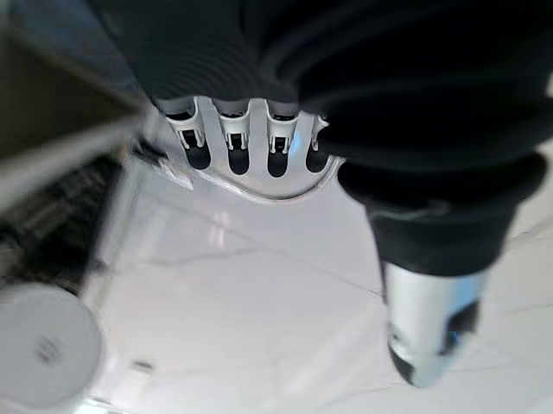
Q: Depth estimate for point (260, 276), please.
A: 67.7 centimeters
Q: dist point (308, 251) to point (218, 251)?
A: 21.5 centimeters
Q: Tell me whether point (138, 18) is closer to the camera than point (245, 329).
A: Yes
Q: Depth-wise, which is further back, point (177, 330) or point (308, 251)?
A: Point (177, 330)
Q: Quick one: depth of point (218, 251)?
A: 64.3 centimeters
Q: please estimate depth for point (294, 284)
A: 68.2 centimeters
